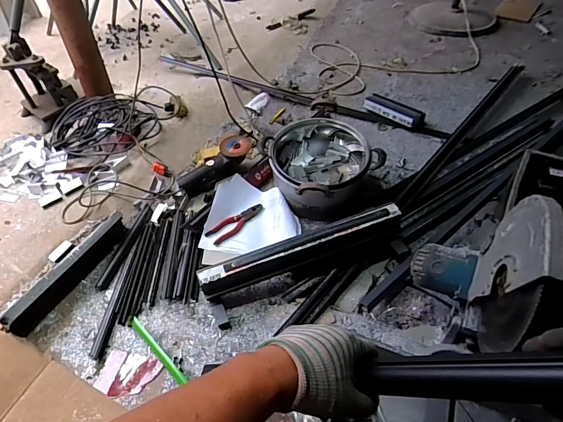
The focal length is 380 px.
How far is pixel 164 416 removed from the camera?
0.922 ft

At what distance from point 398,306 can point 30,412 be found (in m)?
0.840

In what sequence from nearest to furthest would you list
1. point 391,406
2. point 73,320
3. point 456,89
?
point 391,406, point 73,320, point 456,89

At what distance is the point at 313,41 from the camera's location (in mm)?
1948

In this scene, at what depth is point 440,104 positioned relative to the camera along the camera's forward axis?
5.226 ft

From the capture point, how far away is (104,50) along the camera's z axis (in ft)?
6.263

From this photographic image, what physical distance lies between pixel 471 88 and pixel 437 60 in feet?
0.799

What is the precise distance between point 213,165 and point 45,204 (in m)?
0.521

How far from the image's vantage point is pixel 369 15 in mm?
2247

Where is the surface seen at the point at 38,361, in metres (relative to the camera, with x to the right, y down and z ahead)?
(-0.550, 0.340, 0.809)

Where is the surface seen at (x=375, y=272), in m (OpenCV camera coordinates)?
(0.240, 0.159, 0.997)

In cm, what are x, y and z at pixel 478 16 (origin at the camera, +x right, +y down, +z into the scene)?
(101.7, -101.4, 206.6)

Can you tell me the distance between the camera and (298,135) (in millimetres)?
1244

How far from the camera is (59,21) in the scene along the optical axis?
3.891ft

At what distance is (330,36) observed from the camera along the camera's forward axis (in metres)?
2.012

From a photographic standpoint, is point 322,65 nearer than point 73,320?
No

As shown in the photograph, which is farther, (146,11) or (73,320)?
(146,11)

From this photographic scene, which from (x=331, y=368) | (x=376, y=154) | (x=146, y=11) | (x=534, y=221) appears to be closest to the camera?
(x=331, y=368)

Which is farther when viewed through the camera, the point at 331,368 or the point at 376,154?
the point at 376,154

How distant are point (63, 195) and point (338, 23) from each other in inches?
68.11

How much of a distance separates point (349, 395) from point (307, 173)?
2.616ft

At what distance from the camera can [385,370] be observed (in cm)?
37.8

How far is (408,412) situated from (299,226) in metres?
0.531
